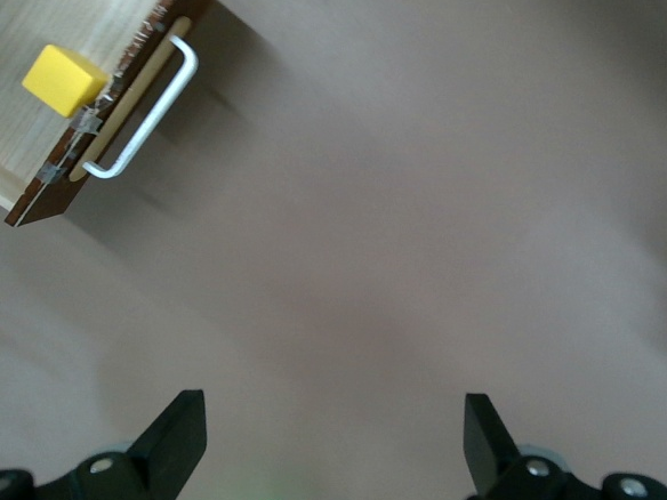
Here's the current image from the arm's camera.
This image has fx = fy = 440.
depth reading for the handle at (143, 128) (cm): 44.6
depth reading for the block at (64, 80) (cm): 41.4
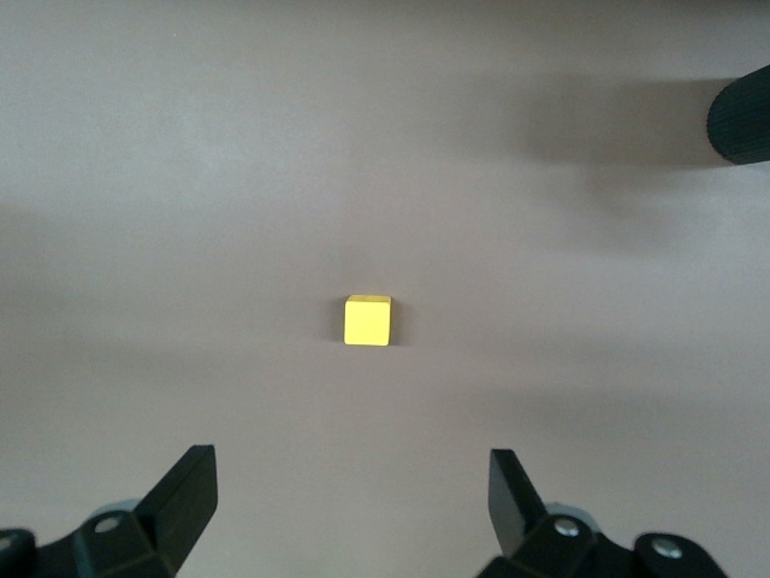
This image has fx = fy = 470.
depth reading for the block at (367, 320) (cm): 51.7
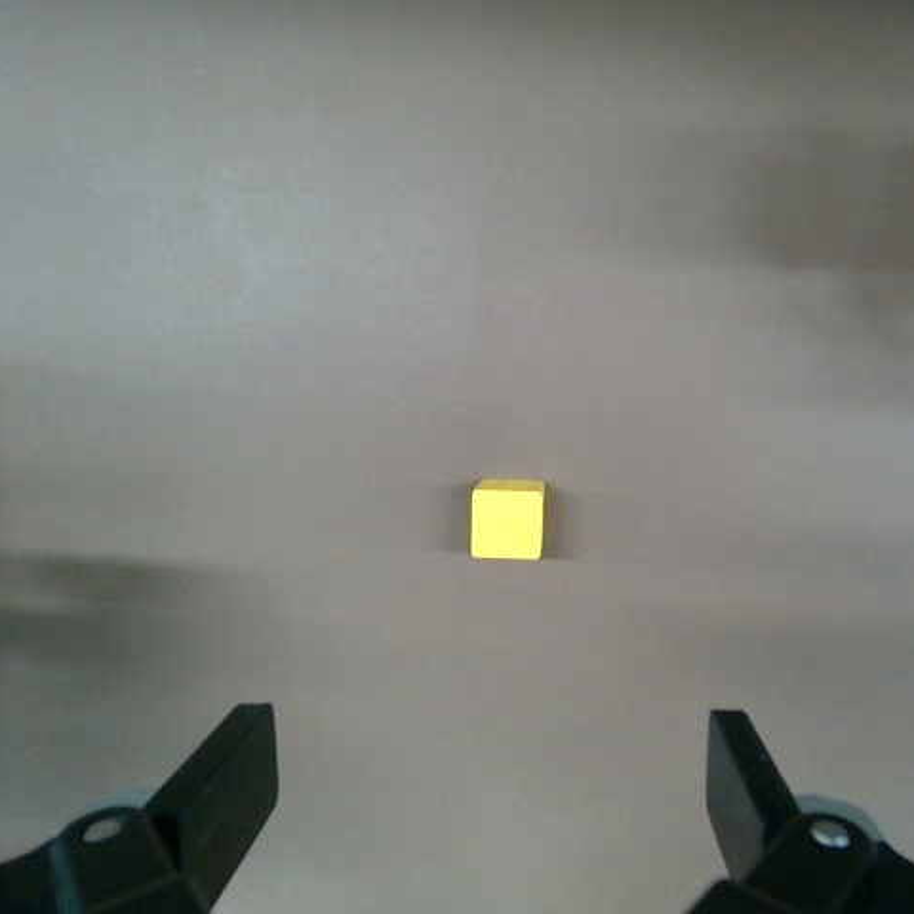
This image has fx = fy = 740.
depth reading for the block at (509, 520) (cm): 51.8
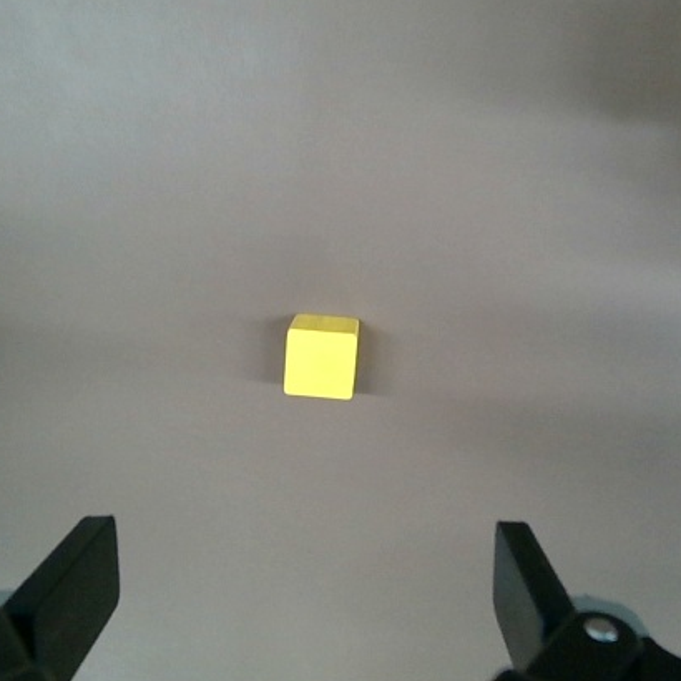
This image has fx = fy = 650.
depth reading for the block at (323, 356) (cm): 45.4
